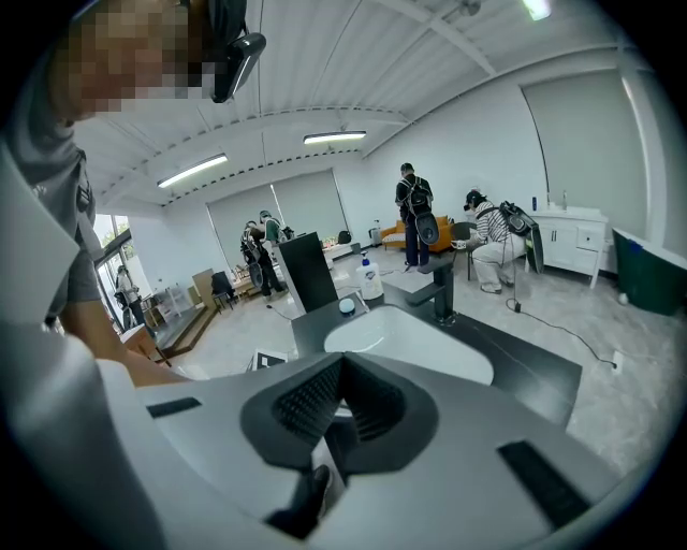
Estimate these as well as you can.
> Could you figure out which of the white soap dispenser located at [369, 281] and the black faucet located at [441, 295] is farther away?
The white soap dispenser
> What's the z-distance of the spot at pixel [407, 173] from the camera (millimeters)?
Around 2002 millimeters
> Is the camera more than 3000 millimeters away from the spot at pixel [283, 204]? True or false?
True
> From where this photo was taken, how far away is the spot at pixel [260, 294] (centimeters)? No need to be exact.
Around 344 centimeters
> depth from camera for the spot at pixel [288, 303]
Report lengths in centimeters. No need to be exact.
Around 267 centimeters
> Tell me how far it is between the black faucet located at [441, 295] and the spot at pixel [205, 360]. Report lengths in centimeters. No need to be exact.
Around 264 centimeters
